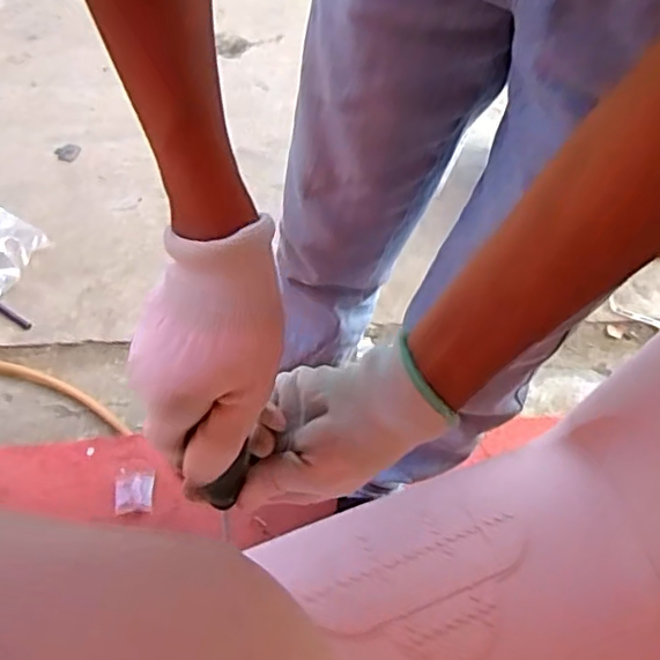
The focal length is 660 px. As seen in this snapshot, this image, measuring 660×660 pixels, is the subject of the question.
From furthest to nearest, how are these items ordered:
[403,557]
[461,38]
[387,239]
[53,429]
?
1. [53,429]
2. [387,239]
3. [403,557]
4. [461,38]

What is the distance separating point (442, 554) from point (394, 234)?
0.283 metres

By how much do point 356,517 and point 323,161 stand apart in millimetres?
306

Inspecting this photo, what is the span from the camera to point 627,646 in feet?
1.688

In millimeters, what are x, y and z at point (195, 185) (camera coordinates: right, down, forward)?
(-56, -60, 275)

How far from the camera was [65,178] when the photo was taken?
1.394 meters

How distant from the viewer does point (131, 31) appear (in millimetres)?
270

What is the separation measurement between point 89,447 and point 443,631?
0.642 m

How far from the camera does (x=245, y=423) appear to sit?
12.15 inches

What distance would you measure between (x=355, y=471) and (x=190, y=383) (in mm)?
113

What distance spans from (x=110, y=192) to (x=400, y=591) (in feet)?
3.718

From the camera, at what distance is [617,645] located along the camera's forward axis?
20.30 inches

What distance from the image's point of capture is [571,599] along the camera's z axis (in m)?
0.533

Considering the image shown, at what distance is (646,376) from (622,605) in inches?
7.38

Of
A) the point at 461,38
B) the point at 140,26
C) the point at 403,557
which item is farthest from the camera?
the point at 403,557

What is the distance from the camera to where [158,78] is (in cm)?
27.2

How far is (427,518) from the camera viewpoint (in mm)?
575

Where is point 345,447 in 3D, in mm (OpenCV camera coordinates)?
(8, 64, 357)

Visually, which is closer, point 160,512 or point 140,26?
point 140,26

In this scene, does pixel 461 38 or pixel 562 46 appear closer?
pixel 562 46

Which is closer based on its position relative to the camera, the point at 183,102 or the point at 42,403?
the point at 183,102

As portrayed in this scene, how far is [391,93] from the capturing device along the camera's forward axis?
48.8 centimetres

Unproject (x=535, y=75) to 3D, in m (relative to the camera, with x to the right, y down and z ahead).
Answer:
(0.122, -0.151, 0.403)
